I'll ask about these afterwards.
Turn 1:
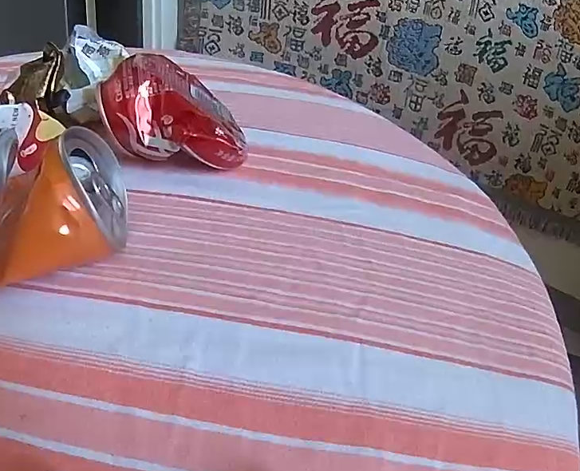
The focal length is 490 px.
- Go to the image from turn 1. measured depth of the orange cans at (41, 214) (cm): 16
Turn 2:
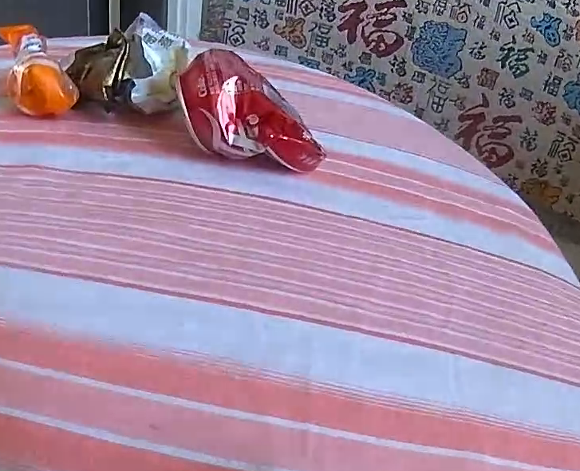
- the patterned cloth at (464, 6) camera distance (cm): 75
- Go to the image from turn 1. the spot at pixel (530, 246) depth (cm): 93
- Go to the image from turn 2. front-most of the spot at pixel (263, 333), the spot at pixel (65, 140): spot at pixel (263, 333)
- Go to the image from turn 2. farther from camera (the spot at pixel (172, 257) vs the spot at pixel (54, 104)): spot at pixel (54, 104)
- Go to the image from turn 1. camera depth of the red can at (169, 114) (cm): 25
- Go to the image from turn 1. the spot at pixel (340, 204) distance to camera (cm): 27
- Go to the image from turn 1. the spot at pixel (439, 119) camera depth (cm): 86
